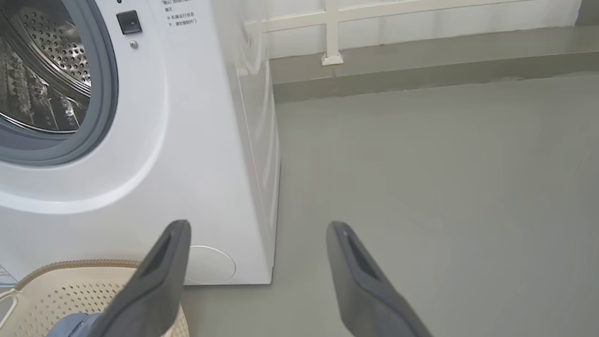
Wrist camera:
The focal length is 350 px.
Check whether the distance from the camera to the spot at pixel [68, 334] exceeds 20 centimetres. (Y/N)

Y

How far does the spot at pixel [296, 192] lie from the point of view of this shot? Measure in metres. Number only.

0.761

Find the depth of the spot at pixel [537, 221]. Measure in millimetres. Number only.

650

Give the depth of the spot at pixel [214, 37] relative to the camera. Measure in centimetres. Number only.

32.5

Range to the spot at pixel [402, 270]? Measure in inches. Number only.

23.3

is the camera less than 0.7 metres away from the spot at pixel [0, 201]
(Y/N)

Y

